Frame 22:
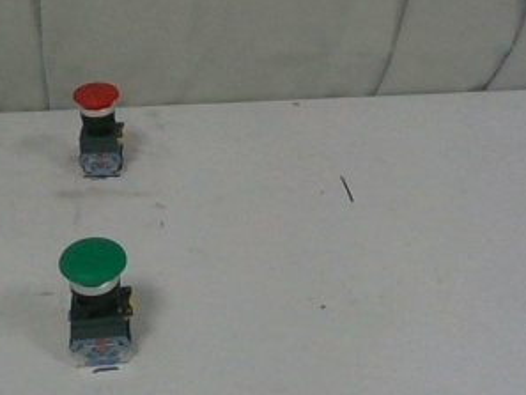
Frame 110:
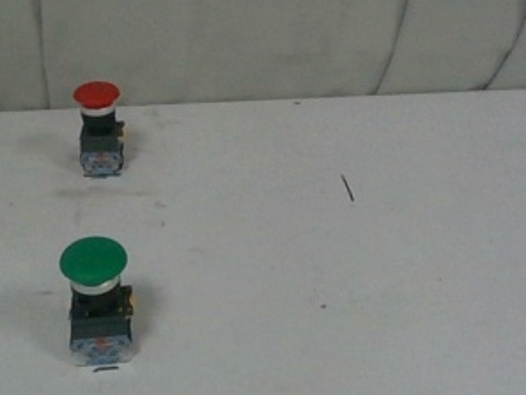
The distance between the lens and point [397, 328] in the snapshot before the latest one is 0.475 m.
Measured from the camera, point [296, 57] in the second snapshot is 0.691 m away.
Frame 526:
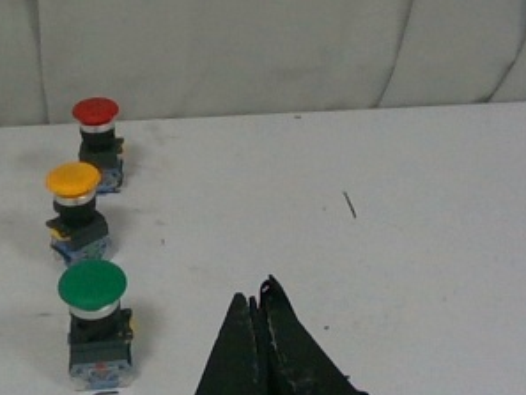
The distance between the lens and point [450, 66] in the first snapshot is 0.731 m.
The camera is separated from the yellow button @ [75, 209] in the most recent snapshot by 0.476 m.
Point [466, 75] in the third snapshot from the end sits 0.745 m from the camera.
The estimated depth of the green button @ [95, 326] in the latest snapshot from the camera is 0.391 m.
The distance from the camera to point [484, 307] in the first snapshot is 0.497 m.
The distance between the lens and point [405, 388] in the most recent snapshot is 0.443 m.
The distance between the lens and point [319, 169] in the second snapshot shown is 0.625 m.
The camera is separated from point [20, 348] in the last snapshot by 0.446 m.
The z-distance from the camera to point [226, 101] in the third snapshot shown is 0.699 m.
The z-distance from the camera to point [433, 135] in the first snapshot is 0.686 m.
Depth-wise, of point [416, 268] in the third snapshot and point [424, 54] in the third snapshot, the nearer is point [416, 268] in the third snapshot.
